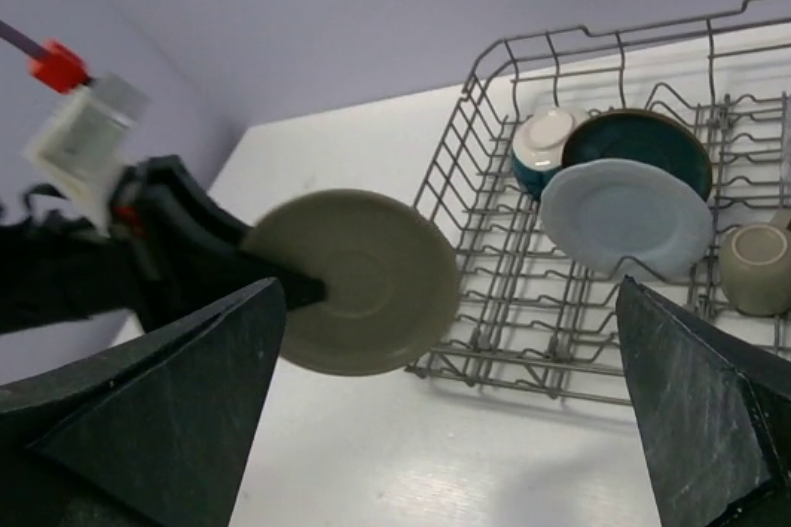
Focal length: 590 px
Distance the end effector must still advance to come level with the dish rack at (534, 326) (inches)?
Approx. 8 inches.
Tell me how much farther the gripper must advance to line up with the grey-beige plate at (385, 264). Answer in inches.
Approx. 5 inches.
How should I move, left or right, to get my gripper in line with the grey-brown mug?
Right.
